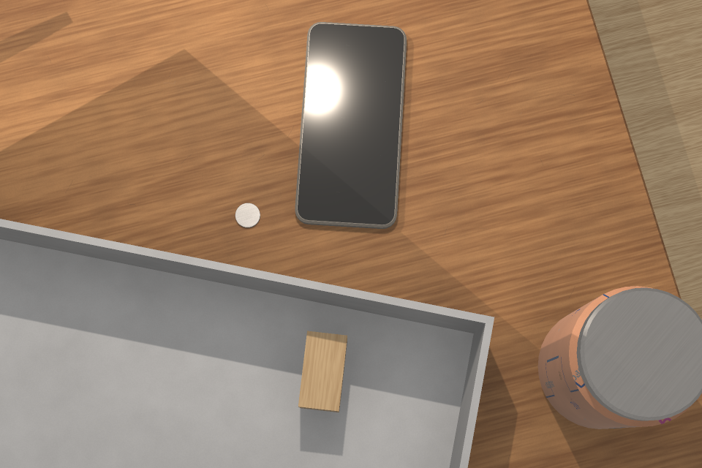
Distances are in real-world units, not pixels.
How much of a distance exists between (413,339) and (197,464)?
0.579ft

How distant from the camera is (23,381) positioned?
816 millimetres

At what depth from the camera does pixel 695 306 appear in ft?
5.352

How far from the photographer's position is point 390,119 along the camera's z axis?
84.5 cm

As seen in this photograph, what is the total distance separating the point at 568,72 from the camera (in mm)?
861

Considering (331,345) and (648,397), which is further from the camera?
(331,345)

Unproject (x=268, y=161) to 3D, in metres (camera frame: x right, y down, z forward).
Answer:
(-0.061, -0.053, 0.848)

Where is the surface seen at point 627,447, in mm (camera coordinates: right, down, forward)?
(196, 151, 811)

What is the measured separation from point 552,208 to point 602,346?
0.182 m

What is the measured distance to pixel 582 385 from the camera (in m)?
0.695

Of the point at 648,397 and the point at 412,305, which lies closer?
the point at 648,397

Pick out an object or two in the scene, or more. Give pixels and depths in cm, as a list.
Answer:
- block (322, 371): 78.3 cm
- jar (624, 360): 68.0 cm

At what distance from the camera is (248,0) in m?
0.870

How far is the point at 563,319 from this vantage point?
0.796 meters

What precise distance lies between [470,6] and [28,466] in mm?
466

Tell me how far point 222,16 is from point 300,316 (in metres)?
0.236

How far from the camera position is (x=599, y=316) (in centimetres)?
68.5
